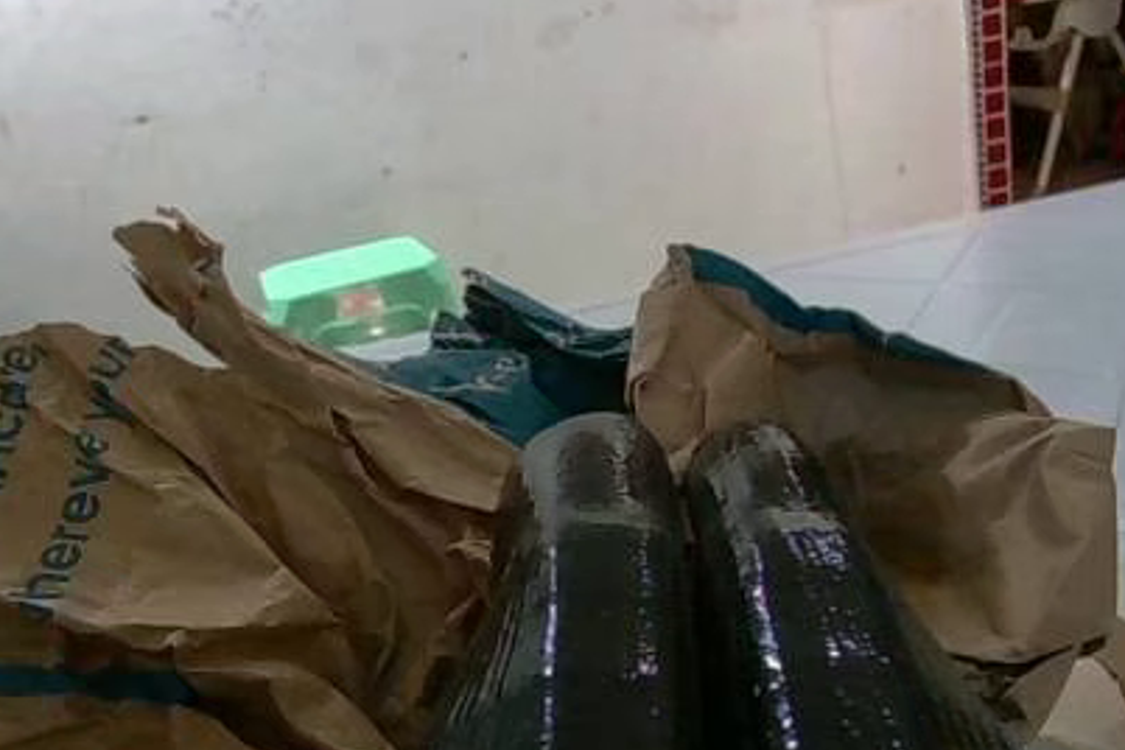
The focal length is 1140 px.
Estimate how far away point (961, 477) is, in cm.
12.1
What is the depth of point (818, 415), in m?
0.129
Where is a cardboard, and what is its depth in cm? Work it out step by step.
Position in the image: (975, 493)
Endpoints: (665, 269), (1112, 615)
Size in the image = √((1112 - 665)² + (615 - 269)²) = 565 px
True size ≈ 5.8 cm
Distance = focal length · true size / size in the image = 1140 · 5.8 / 565 = 11.7 cm
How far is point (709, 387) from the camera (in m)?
0.121
